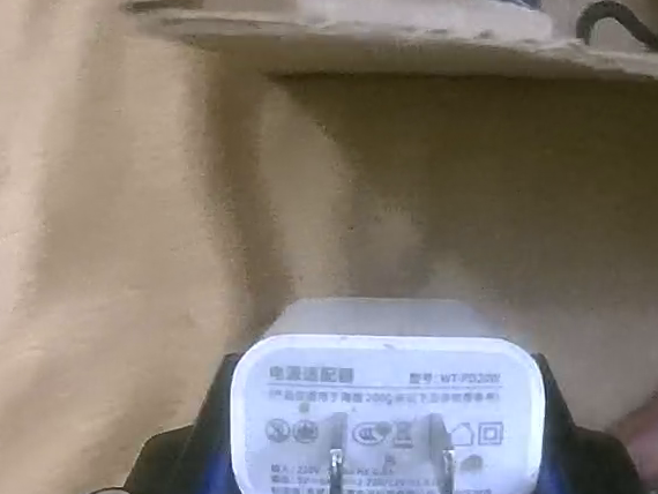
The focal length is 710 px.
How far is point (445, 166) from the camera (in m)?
0.15
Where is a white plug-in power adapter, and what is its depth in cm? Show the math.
Position in the image: (387, 412)
Edge pixels: (230, 408), (542, 416)
Apparent size = sqrt((542 - 230)^2 + (416 - 408)^2) = 312 px
Actual size: about 4.0 cm
Distance from the camera = focal length * actual size / apparent size = 710 * 4.0 / 312 = 9.1 cm
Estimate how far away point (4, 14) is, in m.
0.15
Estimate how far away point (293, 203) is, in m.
0.14
